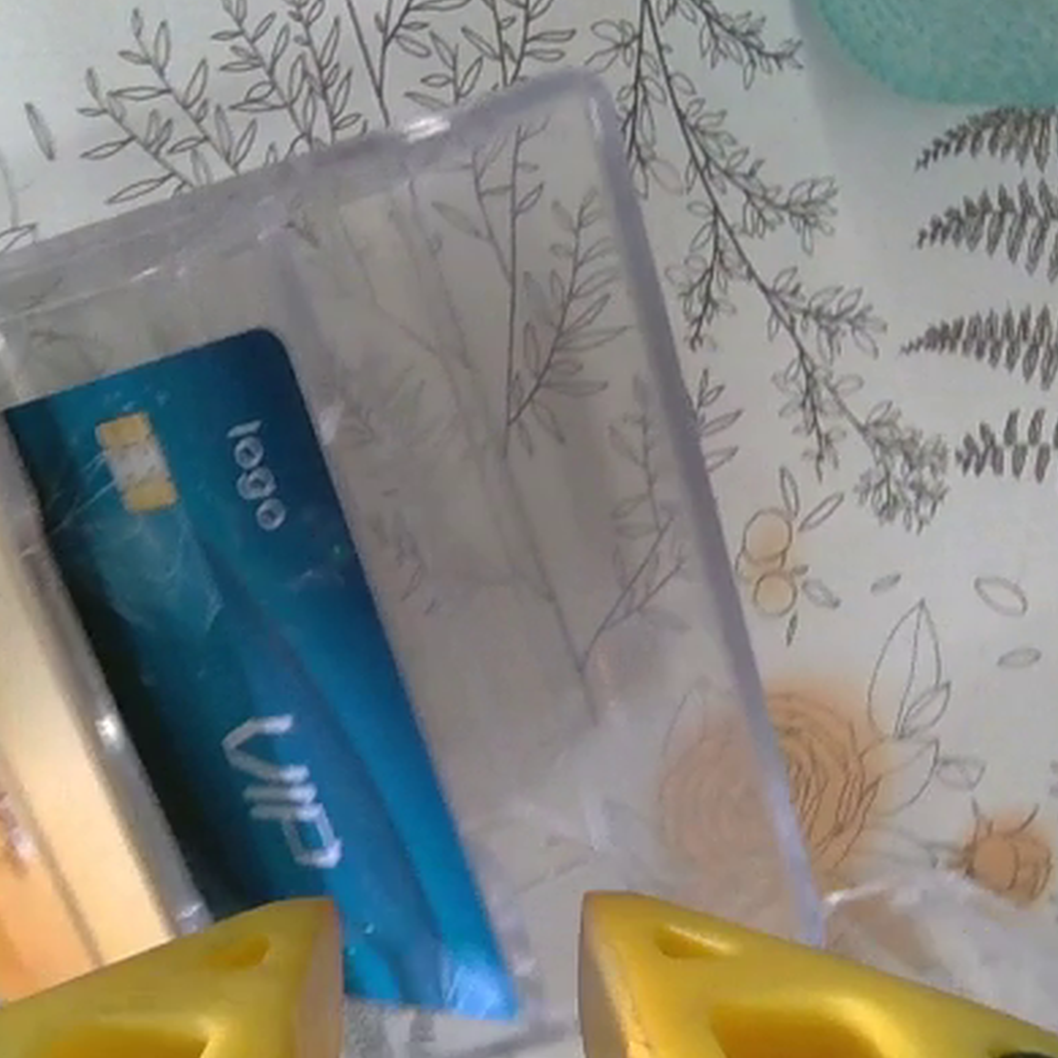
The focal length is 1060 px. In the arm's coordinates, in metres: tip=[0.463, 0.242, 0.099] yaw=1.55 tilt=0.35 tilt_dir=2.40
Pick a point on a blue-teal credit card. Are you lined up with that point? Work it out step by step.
Blue-teal credit card: pixel (204, 554)
Spot straight below the gripper: (403, 818)
Error right in the picture ≈ -0.020 m
Error up in the picture ≈ 0.030 m
Picture right, in the arm's axes = (cos(yaw), sin(yaw)) = (cos(1.55), sin(1.55)) = (0.021, 1.000)
Picture up, in the arm's axes = (-sin(yaw), cos(yaw)) = (-1.000, 0.021)
Move = error right × picture right + error up × picture up = -0.020 × (0.021, 1.000) + 0.030 × (-1.000, 0.021) = (-0.030, -0.019) m
Goal = tip + move = (0.463, 0.242) + (-0.030, -0.019) = (0.433, 0.223) m
Length of the move = √((-0.030)² + (-0.019)²) = 0.036 m
Lined up (within 0.02 m)? 0.036 ≥ 0.02, so no
